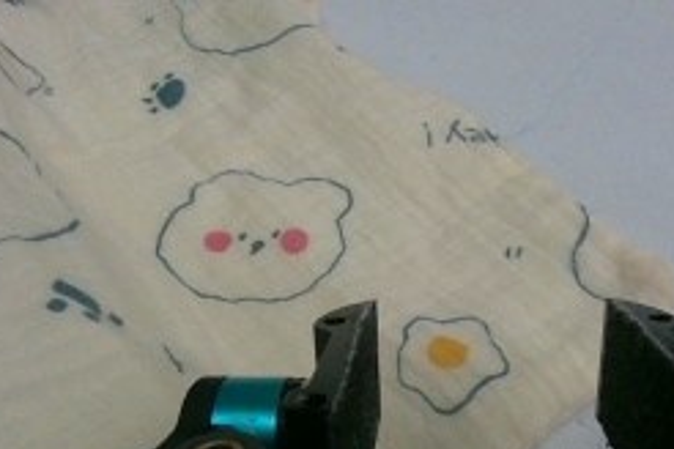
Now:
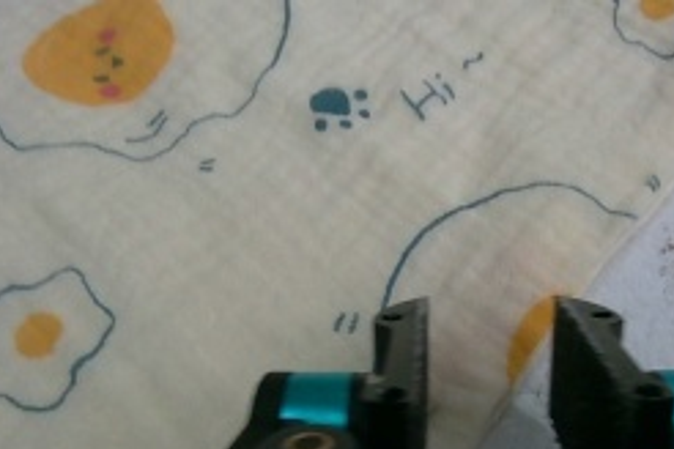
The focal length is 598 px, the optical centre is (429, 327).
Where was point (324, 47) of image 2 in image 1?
[103, 247]
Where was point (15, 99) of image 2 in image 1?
out of view
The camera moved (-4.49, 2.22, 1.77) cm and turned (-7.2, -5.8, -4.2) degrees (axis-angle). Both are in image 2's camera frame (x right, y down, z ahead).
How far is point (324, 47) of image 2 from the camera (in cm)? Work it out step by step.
Same point in image 1: (103, 247)
Lens distortion: small
With the camera's turn undone = (103, 247) rotated by (7.2, 5.8, 4.2) degrees = (179, 153)
Parallax in x = 179 − 324 = -145 px
Pixels from centre = 179 − 429 = -250 px
Depth = (focal length × move right − pixels from centre × move ahead) / parallax = (598 × (-4.49) − (-250) × 1.77) / (-145) = (-2685.02 − (-442.5)) / (-145) = -2242.52 / (-145) = 15.5 cm
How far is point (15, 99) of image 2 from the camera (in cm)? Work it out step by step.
Same point in image 1: out of view, so can't triangulate
Depth by eye ≈ 14.4 cm
